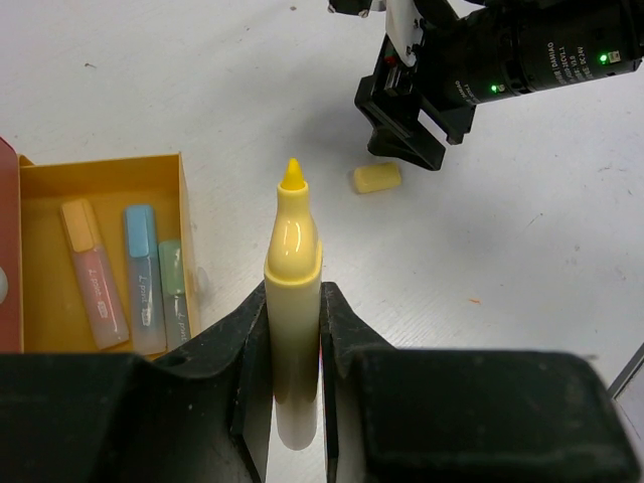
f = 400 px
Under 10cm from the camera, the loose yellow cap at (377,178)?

no

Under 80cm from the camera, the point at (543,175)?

yes

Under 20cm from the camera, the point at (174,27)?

no

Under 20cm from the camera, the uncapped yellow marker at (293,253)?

yes

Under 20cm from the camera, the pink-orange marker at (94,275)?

no

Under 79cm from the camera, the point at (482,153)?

yes

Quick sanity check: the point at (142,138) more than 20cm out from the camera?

yes

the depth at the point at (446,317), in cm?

35.1cm

